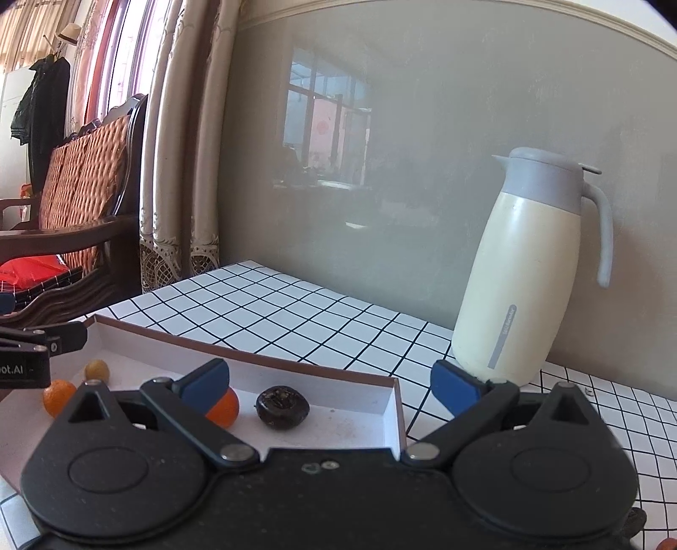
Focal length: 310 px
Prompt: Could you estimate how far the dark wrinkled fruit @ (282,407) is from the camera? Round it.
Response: 25 cm

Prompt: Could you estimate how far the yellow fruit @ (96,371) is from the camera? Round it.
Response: 24 cm

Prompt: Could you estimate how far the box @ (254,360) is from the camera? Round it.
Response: 28 cm

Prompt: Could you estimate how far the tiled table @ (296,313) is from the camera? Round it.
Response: 46 cm

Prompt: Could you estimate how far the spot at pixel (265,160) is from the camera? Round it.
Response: 59 cm

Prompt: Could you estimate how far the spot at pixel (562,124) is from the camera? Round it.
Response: 31 cm

